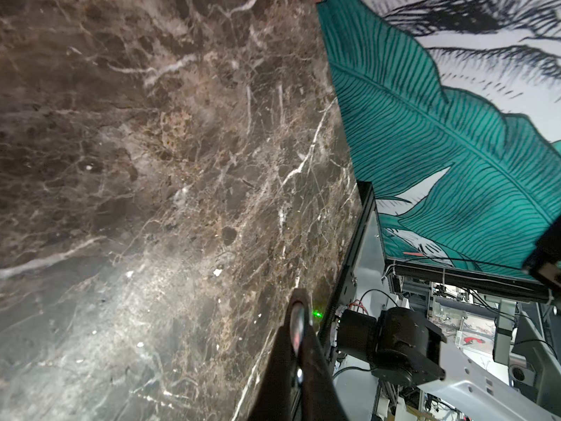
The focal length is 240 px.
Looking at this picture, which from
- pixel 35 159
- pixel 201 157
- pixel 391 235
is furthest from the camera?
pixel 391 235

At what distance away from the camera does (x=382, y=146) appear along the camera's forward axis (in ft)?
1.562

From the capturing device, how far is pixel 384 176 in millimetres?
523

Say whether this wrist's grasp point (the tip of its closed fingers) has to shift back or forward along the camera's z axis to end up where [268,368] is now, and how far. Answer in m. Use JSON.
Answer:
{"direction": "back", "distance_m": 0.022}

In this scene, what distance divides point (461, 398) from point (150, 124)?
1.400 ft

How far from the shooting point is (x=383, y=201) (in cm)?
57.4

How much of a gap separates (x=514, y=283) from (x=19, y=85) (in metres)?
0.838

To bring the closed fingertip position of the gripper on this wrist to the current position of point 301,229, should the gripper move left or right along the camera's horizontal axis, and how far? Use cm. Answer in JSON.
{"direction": "right", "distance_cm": 2.3}

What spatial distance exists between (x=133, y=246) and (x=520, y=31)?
1.584ft

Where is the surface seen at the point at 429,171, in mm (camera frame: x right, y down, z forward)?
(306, -75, 462)

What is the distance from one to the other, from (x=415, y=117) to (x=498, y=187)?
20.5 cm

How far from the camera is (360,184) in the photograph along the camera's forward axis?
559 mm

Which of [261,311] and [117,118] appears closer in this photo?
[117,118]

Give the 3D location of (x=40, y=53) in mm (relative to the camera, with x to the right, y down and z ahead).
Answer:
(-112, -69, 115)

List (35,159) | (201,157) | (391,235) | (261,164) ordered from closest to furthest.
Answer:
(35,159) → (201,157) → (261,164) → (391,235)

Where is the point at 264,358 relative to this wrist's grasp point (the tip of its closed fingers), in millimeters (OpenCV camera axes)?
(-22, 103, 170)

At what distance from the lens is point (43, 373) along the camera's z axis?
0.412 ft

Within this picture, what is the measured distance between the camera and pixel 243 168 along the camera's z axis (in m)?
0.223

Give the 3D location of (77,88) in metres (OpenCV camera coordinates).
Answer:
(-0.104, -0.059, 0.126)

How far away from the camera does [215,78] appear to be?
192 mm

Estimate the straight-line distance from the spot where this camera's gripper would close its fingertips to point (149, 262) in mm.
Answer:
113

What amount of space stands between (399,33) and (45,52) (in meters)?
0.414

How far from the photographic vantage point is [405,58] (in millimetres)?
358

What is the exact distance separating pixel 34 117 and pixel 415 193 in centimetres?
57.9

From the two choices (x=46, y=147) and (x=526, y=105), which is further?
(x=526, y=105)

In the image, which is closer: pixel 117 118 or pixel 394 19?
pixel 117 118

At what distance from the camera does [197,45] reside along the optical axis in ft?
0.584
